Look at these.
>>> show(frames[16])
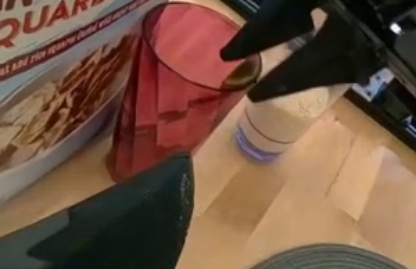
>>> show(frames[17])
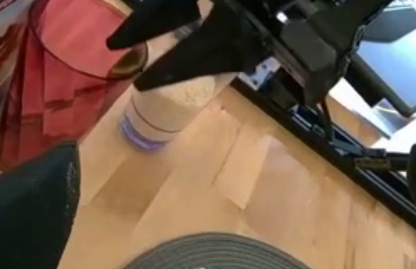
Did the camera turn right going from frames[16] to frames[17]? yes
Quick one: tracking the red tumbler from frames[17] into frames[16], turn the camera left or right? right
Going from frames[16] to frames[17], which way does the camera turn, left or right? right
